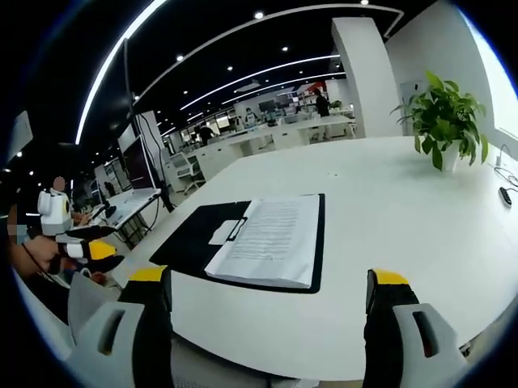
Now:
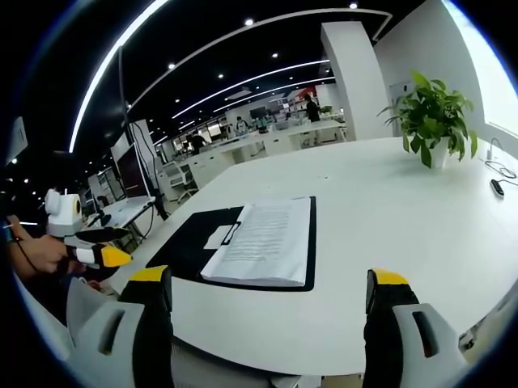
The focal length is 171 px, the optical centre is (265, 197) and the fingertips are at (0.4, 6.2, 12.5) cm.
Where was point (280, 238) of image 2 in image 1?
[288, 237]
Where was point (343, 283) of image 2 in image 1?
[349, 286]
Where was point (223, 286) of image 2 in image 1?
[228, 284]
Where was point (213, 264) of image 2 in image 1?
[218, 261]
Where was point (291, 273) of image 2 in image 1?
[297, 275]
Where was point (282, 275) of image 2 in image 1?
[288, 276]
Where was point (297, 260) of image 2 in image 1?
[304, 261]
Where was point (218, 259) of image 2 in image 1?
[223, 256]
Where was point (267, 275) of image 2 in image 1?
[273, 275]
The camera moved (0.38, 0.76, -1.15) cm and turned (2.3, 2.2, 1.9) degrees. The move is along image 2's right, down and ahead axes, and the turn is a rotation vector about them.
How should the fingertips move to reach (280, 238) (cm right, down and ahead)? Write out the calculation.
In image 1: (288, 237)
Lens distortion: small
Without the rotation = (288, 237) rotated by (-2.3, -2.2, -1.9) degrees = (283, 243)
Parallax in y = 243 - 238 = 5 px, too small to triangulate
Estimated depth: about 35.9 cm
Right of the camera: about 3.1 cm
Down from the camera: about 8.9 cm
Offset = (right, down, depth) - fingertips = (3.1, 8.9, 35.9) - (0.4, 6.2, 12.5) = (2.7, 2.7, 23.4) cm
Between the fingers? no
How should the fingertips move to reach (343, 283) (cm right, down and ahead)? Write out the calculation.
In image 1: (349, 286)
Lens distortion: too large to triangulate
Estimated depth: about 23.0 cm
Right of the camera: about 12.5 cm
Down from the camera: about 13.8 cm
Offset = (right, down, depth) - fingertips = (12.5, 13.8, 23.0) - (0.4, 6.2, 12.5) = (12.1, 7.6, 10.5) cm
Between the fingers? no
